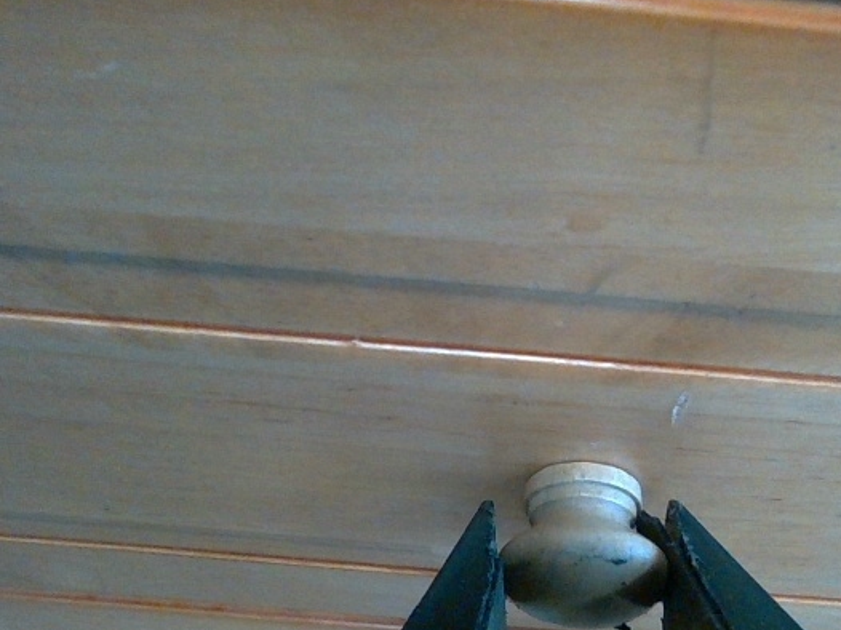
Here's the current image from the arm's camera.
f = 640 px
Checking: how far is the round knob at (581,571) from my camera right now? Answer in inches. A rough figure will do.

3

